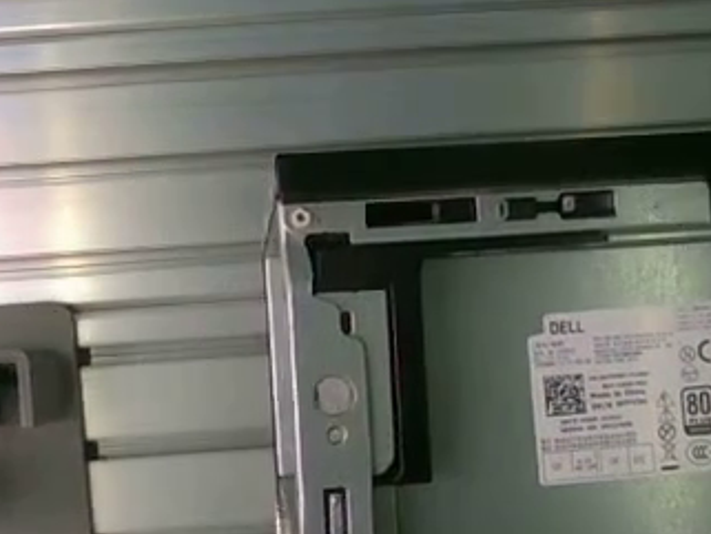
In this picture, how far from the camera is the white label @ (x=685, y=397)? Use a full sentence.
=> The depth of the white label @ (x=685, y=397) is 22.5 centimeters.
How far do you reckon the surface at (x=109, y=408) is from the white label @ (x=685, y=397)? Use a full sentence.
=> The distance of the surface at (x=109, y=408) from the white label @ (x=685, y=397) is about 23.0 centimeters.
I want to know how far the surface at (x=109, y=473) is from the camera. Use a full sentence.
=> The z-distance from the camera to the surface at (x=109, y=473) is 35.6 centimeters.
